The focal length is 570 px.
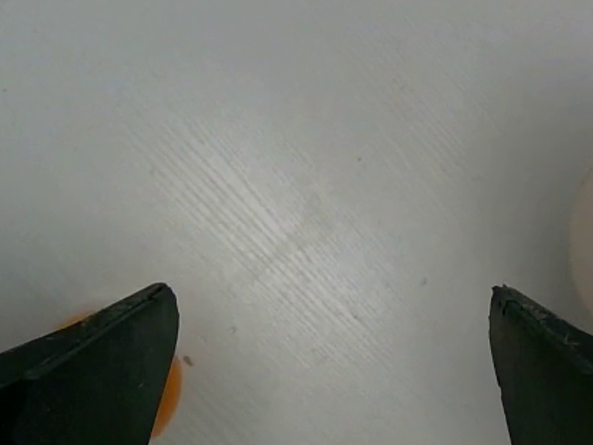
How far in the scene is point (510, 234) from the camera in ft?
1.238

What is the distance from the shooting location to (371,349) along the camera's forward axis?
34.5 centimetres

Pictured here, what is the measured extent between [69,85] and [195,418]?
0.631 ft

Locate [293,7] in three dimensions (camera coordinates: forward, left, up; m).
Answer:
(0.348, 0.001, 0.131)

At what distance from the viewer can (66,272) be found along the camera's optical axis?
0.304 m

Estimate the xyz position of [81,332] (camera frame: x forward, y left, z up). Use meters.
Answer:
(0.111, 0.041, -0.021)

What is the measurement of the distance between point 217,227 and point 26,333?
0.363ft

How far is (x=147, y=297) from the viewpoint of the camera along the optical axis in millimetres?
135

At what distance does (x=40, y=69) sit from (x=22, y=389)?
0.867ft

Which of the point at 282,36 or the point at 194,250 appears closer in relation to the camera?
the point at 194,250

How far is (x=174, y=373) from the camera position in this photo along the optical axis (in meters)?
0.310

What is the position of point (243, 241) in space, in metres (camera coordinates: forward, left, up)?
(0.330, 0.030, -0.011)

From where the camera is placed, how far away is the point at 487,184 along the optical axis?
375 mm

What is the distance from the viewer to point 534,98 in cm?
39.0

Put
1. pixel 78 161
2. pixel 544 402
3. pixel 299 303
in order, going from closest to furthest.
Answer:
1. pixel 544 402
2. pixel 78 161
3. pixel 299 303

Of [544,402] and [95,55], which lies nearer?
[544,402]

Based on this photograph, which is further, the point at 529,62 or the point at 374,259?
the point at 529,62

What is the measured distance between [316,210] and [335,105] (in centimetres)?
6.7

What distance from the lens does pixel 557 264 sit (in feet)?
1.265

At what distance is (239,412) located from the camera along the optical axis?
322mm

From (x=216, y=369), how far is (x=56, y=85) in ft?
0.575

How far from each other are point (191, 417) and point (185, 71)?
194 mm

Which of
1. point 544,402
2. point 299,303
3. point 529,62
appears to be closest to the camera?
point 544,402
